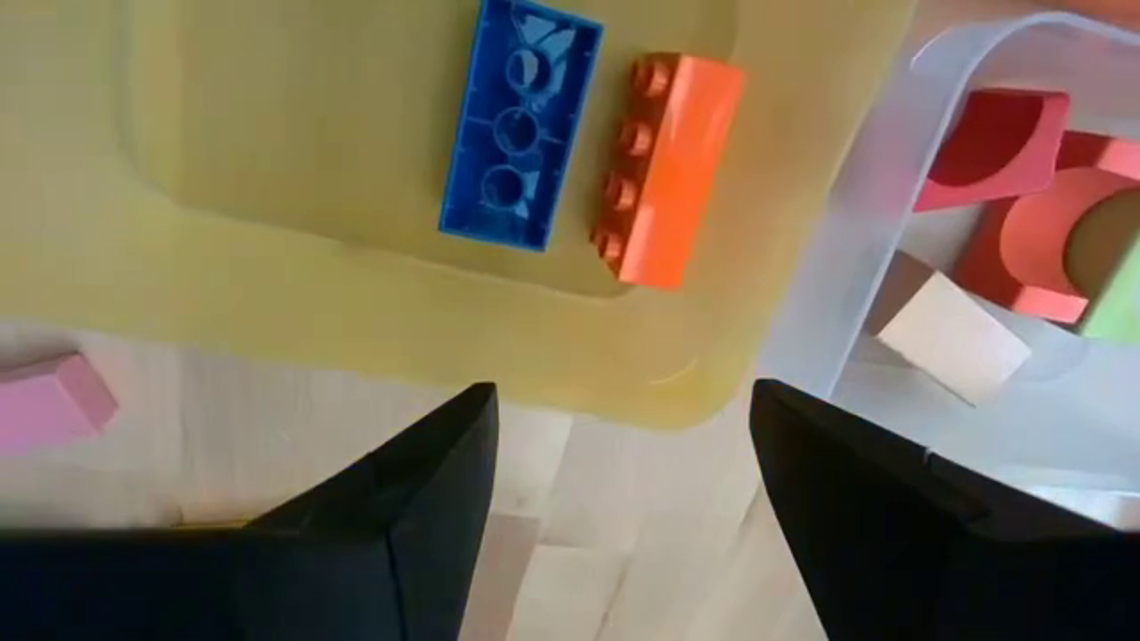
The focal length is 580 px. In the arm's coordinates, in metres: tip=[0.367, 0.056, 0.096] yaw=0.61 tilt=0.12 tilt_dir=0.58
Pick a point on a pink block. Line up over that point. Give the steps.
Pink block: pixel (50, 396)
Where the gripper would land: (566, 274)
Offset right in the image ≈ -0.164 m
Offset up in the image ≈ -0.029 m
Image right, in the arm's axes = (cos(yaw), sin(yaw)) = (cos(0.61), sin(0.61)) = (0.820, 0.573)
Image up, in the arm's axes = (-sin(yaw), cos(yaw)) = (-0.573, 0.820)
Move = offset right × image right + offset up × image up = -0.164 × (0.820, 0.573) + (-0.029) × (-0.573, 0.820) = (-0.118, -0.118) m
Goal = tip + move = (0.367, 0.056) + (-0.118, -0.118) = (0.249, -0.062) m
Length of the move = √((-0.118)² + (-0.118)²) = 0.167 m
Lined up before the move (within 0.02 m)? 0.167 ≥ 0.02, so no
